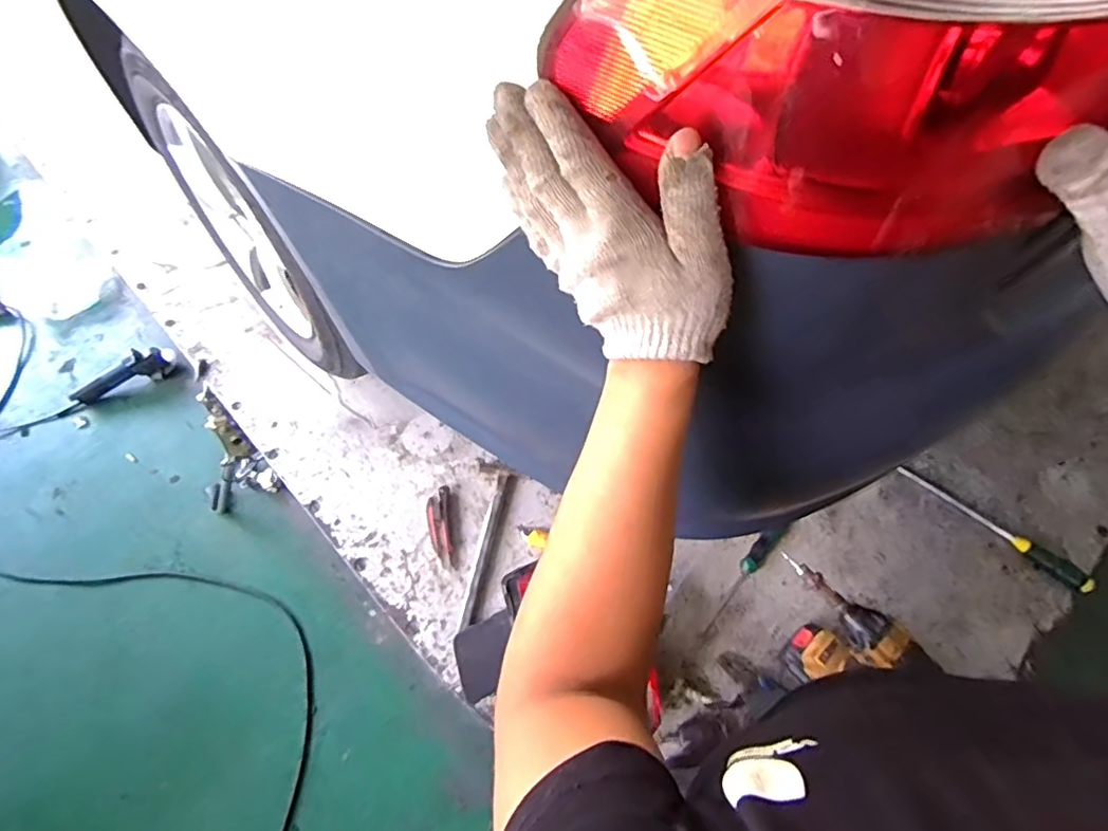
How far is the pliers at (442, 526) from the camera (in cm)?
107.3
